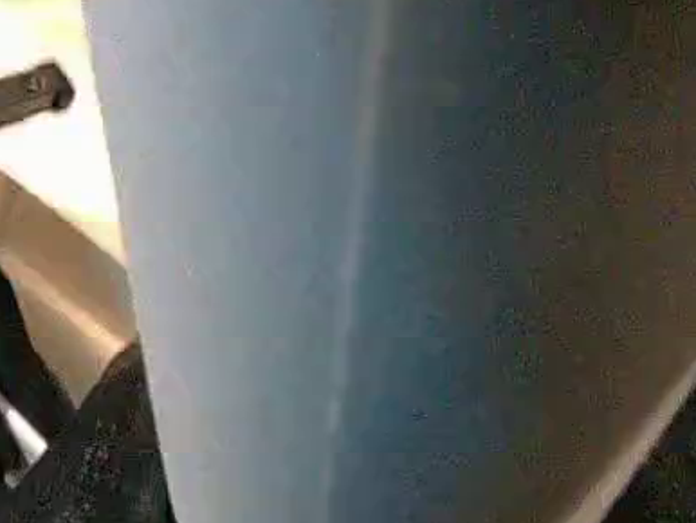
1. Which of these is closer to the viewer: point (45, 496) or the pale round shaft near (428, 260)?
The pale round shaft near (428, 260).
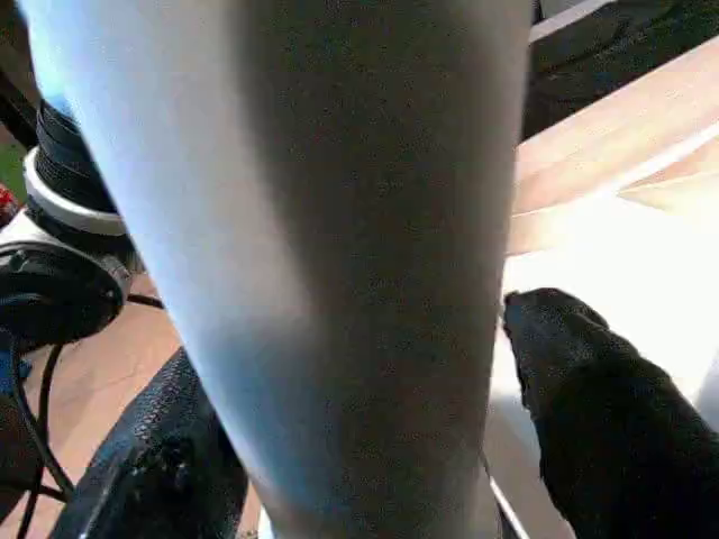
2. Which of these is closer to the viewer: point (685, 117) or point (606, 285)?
Point (606, 285).
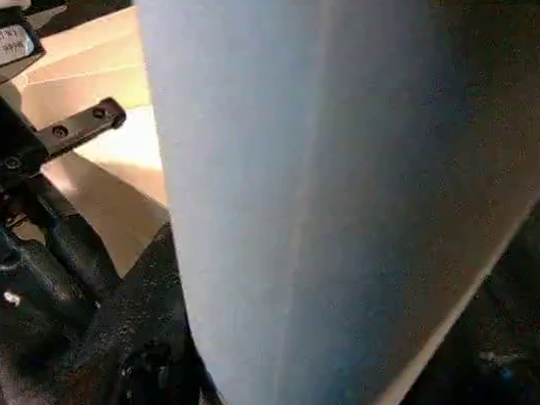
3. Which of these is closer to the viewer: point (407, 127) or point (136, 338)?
Point (407, 127).
